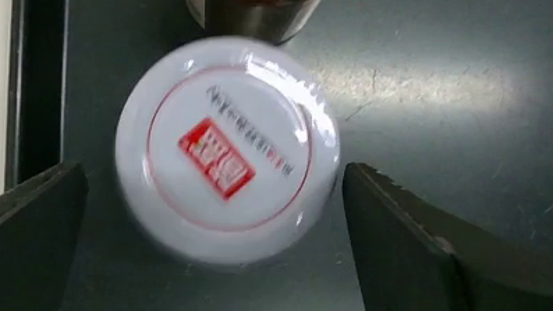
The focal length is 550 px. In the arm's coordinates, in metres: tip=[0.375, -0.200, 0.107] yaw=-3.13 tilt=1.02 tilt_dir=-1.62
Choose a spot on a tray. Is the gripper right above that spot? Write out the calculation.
Tray: pixel (518, 52)
Where the gripper would land: (212, 175)
Error right in the picture ≈ 0.148 m
Error up in the picture ≈ 0.058 m
Picture right, in the arm's axes = (cos(yaw), sin(yaw)) = (cos(-3.13), sin(-3.13)) = (-1.000, -0.012)
Picture up, in the arm's axes = (-sin(yaw), cos(yaw)) = (0.012, -1.000)
Move = error right * picture right + error up * picture up = 0.148 * (-1.000, -0.012) + 0.058 * (0.012, -1.000) = (-0.147, -0.060) m
New position = tip + move = (0.375, -0.200) + (-0.147, -0.060) = (0.228, -0.260) m
Length of the move = sqrt((-0.147)^2 + (-0.060)^2) = 0.159 m
Lined up (within 0.02 m)? 0.159 >= 0.02, so no
